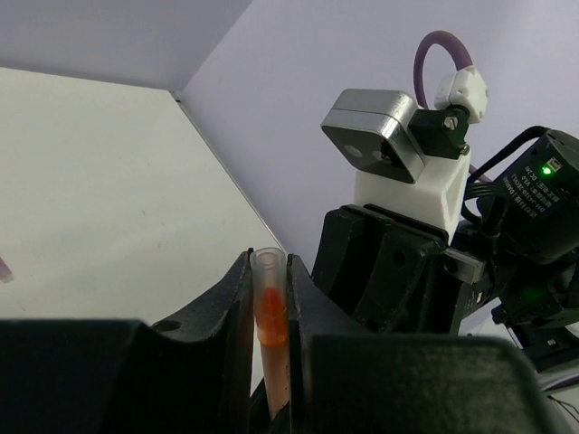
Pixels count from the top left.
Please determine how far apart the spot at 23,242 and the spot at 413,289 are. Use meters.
0.457
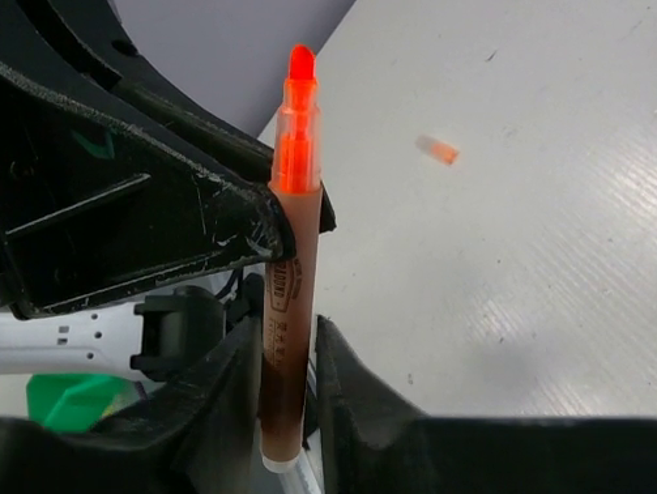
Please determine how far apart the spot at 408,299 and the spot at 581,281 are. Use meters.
0.141
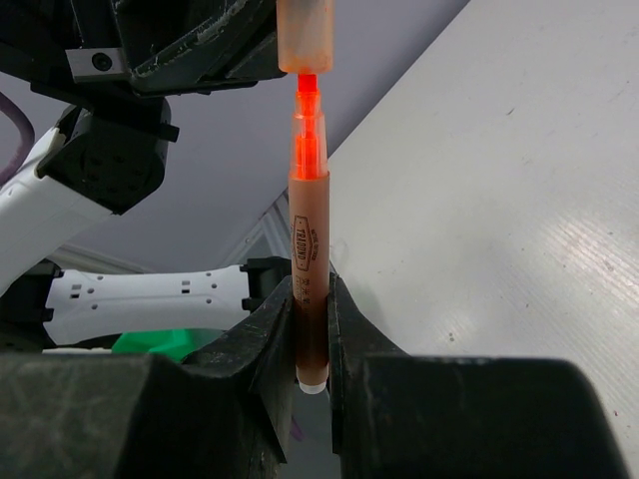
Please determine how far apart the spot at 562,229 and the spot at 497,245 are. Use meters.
0.064
